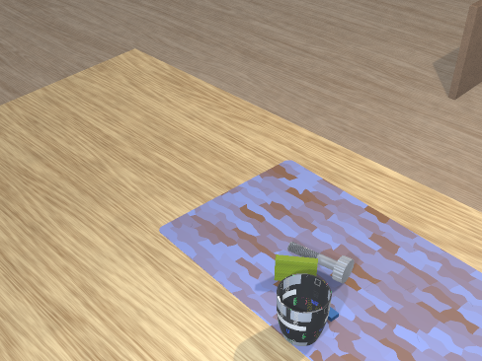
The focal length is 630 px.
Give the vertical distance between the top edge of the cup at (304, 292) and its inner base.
88 millimeters.
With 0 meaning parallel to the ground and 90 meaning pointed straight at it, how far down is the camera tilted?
36 deg.
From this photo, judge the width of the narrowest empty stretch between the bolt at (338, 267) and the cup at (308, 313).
90 millimeters.
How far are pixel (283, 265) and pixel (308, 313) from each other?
175 millimeters.
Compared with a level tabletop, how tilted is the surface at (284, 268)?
90 deg.
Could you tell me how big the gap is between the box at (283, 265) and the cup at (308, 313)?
74 millimeters.
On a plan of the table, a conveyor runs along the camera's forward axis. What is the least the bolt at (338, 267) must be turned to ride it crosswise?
35 deg.
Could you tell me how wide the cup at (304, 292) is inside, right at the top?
82 millimeters.
